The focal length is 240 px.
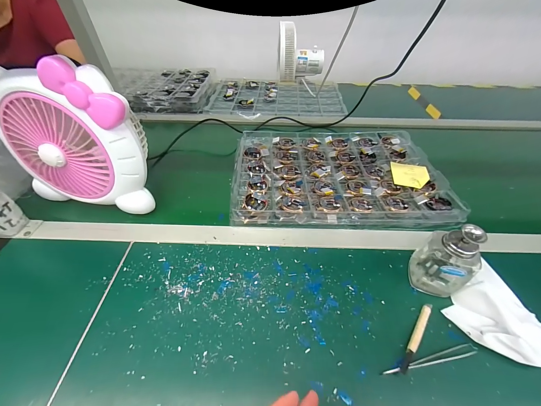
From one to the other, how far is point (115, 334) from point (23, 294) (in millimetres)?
291

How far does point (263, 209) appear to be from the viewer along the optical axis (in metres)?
0.446

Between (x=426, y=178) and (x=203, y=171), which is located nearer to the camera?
(x=426, y=178)

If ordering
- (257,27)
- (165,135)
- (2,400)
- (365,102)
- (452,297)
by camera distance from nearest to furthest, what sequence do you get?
(452,297) → (2,400) → (165,135) → (365,102) → (257,27)

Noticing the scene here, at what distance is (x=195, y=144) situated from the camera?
2.134 ft

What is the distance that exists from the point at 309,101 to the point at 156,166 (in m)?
0.537

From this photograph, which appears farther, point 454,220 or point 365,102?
point 365,102

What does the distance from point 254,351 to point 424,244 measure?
0.291 meters

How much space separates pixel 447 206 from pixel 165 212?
0.620 meters

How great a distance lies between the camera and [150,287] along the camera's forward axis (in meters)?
0.369

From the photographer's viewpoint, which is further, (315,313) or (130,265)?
(130,265)

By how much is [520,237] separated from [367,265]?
1.161ft

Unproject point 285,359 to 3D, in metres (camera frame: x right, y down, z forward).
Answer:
(0.019, 0.197, 0.308)

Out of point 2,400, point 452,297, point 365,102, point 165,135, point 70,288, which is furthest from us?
point 365,102

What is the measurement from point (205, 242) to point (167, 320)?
13.4 cm

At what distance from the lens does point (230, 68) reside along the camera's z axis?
5.192ft

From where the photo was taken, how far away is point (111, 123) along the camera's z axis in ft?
1.162

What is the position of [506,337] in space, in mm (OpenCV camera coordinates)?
(295, 167, 303)

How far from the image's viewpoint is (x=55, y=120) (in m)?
0.371

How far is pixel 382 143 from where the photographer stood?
62.0 centimetres

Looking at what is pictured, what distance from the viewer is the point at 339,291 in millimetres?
369

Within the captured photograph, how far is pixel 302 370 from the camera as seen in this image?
0.983ft

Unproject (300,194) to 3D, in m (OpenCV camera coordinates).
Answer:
(0.062, -0.018, 0.493)
